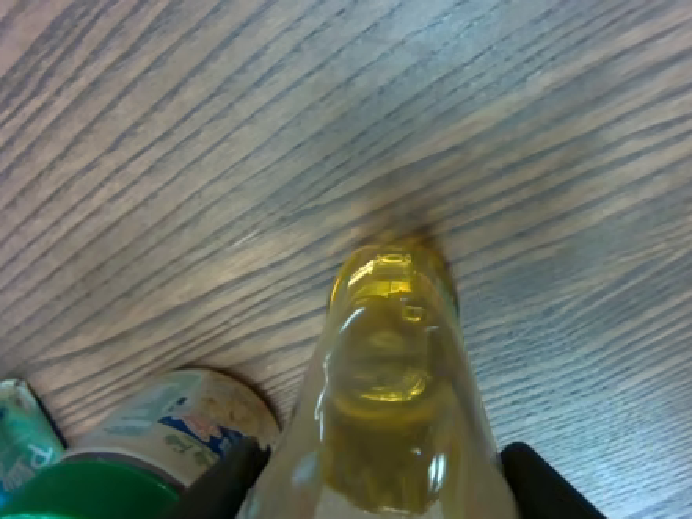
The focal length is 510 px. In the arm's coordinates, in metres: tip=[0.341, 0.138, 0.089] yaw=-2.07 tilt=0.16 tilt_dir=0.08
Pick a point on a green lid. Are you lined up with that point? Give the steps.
Green lid: at (90, 502)
Spot straight below the gripper: (421, 299)
Error right in the picture ≈ -0.082 m
Error up in the picture ≈ -0.032 m
Picture right, in the arm's axes = (cos(yaw), sin(yaw)) = (cos(-2.07), sin(-2.07)) = (-0.479, -0.878)
Picture up, in the arm's axes = (-sin(yaw), cos(yaw)) = (0.878, -0.479)
Move = error right · picture right + error up · picture up = -0.082 · (-0.479, -0.878) + (-0.032) · (0.878, -0.479) = (0.011, 0.087) m
New position = tip + move = (0.341, 0.138) + (0.011, 0.087) = (0.352, 0.225) m
Distance to move = √(0.011² + 0.087²) = 0.088 m
Lined up (within 0.02 m)? 0.088 ≥ 0.02, so no
